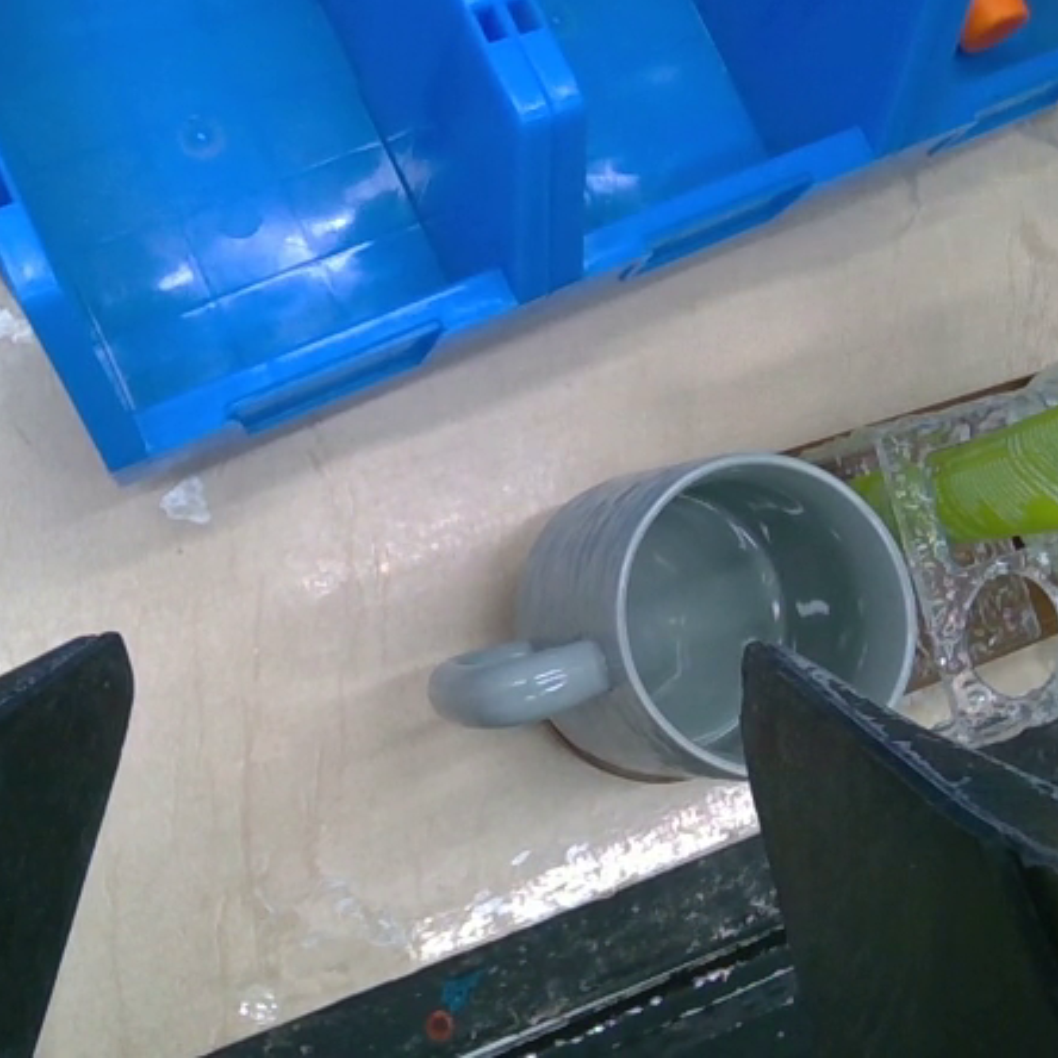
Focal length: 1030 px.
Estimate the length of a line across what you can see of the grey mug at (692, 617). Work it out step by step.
Real size ≈ 12.1 cm
Endpoints: (518, 617), (916, 617)
Size in the image = 916 − 518 = 398 px
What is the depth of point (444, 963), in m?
0.362
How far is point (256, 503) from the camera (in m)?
0.366
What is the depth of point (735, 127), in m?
0.429
